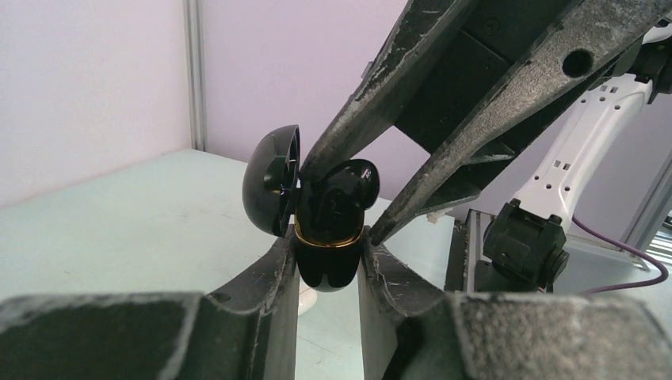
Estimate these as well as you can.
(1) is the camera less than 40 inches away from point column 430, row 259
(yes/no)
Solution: Yes.
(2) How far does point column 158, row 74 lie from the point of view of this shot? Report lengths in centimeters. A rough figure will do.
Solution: 78 centimeters.
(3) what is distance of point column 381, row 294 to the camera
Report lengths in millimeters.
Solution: 76 millimeters.
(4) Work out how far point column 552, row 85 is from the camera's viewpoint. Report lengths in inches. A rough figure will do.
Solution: 4 inches.
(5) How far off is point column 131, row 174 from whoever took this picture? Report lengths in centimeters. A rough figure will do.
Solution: 73 centimeters.
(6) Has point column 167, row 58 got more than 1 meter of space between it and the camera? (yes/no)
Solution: No.
